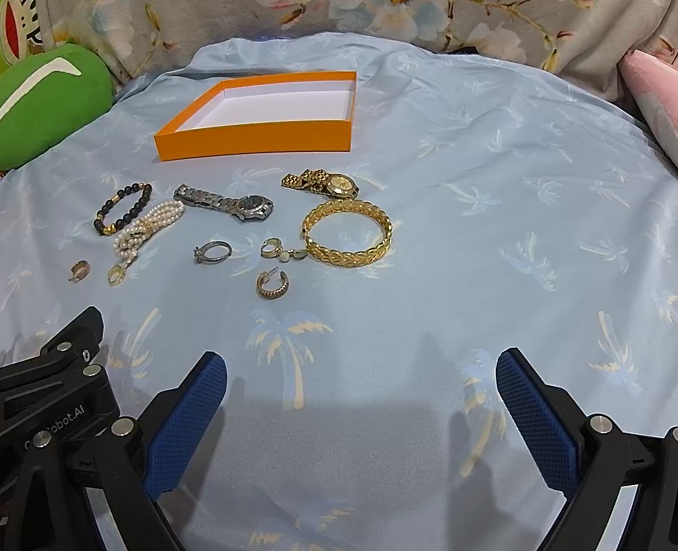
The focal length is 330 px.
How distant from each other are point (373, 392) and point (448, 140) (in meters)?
0.271

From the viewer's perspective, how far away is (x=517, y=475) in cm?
10.6

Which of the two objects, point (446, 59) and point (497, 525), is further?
point (446, 59)

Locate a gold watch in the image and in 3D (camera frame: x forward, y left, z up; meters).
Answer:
[321, 183], at (0.243, 0.013, 0.068)

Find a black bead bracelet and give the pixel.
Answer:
(123,208)

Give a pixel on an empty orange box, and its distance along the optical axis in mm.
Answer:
(251, 137), 290 mm

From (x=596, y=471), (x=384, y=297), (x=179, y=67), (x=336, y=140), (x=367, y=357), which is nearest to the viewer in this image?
(x=596, y=471)

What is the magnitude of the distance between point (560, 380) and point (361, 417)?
0.099 m

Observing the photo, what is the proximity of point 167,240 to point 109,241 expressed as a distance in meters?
0.059

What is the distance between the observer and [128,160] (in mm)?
322

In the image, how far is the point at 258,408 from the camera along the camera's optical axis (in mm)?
136

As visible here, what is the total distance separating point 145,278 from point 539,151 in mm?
396

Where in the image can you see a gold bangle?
(348, 232)

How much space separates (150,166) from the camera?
30.5cm

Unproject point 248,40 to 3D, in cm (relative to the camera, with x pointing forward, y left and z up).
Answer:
(48.3, 17.3, 42.2)

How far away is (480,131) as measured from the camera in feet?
1.064

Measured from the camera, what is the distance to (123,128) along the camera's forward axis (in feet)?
1.289

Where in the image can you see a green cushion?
[38,107]

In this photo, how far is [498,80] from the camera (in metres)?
0.414

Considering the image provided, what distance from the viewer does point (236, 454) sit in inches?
4.76

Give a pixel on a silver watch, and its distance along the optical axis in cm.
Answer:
(225,202), 23.9 cm

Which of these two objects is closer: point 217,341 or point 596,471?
point 596,471

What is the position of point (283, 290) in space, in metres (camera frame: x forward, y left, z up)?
(0.181, 0.031, -0.008)
